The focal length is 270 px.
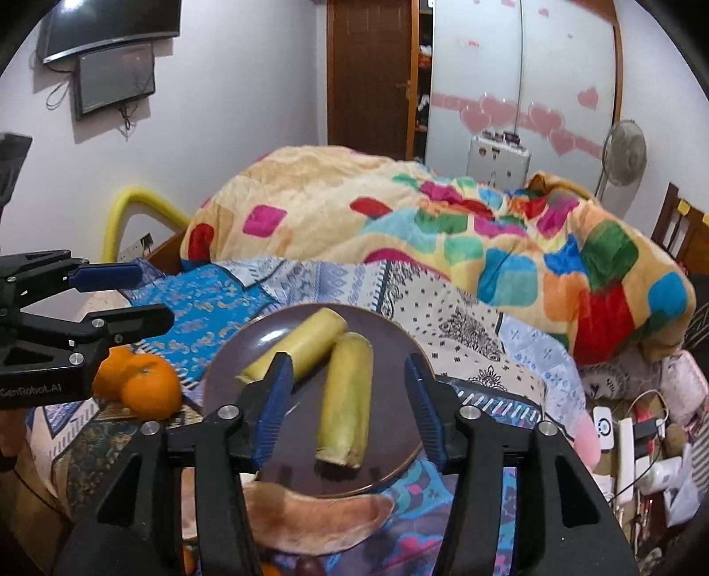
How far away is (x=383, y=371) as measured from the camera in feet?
0.77

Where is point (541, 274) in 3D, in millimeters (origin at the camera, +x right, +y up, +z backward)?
(364, 38, -419)

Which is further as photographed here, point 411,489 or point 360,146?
point 360,146

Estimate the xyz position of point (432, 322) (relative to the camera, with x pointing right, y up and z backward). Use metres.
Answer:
(0.116, -0.038, -0.356)

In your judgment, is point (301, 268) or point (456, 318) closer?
point (456, 318)

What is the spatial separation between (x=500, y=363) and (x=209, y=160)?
1.68 metres

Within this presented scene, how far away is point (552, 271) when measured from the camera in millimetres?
423

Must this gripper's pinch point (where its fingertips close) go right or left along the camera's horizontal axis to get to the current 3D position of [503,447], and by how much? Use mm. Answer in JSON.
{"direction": "right", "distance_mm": 44}

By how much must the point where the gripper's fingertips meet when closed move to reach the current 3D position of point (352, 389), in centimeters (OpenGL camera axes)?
(0.3, -3.1, -5.7)

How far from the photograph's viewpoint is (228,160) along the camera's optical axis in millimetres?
1474

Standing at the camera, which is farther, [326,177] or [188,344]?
[326,177]

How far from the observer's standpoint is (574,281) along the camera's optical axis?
1.260 ft

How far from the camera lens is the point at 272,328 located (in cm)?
27.2

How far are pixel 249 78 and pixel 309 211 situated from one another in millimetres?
1585

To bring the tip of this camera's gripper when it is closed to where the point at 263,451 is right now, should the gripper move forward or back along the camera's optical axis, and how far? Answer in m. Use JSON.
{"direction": "back", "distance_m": 0.061}

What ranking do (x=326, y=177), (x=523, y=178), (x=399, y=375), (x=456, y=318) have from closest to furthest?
(x=399, y=375) → (x=456, y=318) → (x=326, y=177) → (x=523, y=178)

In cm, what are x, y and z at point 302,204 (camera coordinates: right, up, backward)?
(-9.8, 19.9, -58.1)

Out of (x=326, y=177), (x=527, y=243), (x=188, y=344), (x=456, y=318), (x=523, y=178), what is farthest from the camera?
(x=523, y=178)

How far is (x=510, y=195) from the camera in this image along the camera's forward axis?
82.8cm

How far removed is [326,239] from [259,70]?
1777 millimetres

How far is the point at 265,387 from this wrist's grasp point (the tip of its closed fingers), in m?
0.05

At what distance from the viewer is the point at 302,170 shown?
67.7 cm

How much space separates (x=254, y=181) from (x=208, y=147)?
99.4 cm

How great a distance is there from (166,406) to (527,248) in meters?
0.64

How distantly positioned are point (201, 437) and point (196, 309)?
28.7 cm

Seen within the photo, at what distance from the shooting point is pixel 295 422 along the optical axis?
0.20 metres

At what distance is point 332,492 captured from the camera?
0.14m
